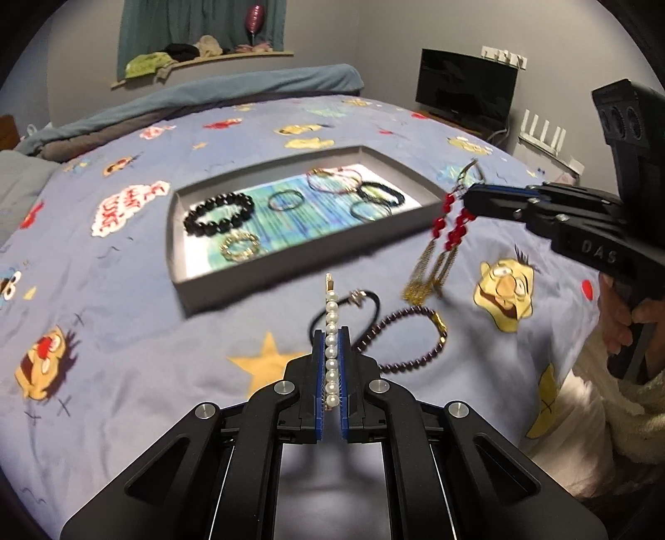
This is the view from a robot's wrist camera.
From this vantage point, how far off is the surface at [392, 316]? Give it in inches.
Around 7.6 in.
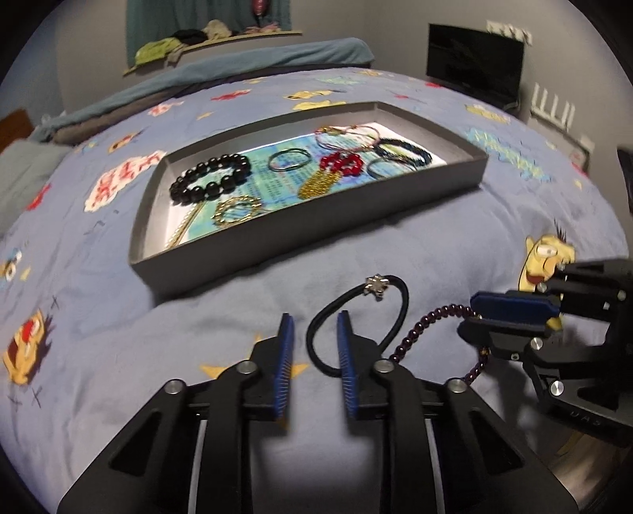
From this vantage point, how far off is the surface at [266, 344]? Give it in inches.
Around 3.8 in.
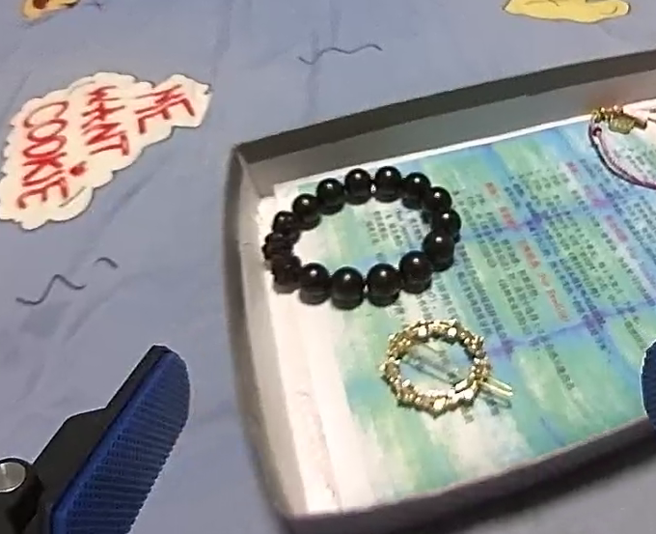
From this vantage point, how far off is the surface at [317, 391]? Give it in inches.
Around 8.9 in.
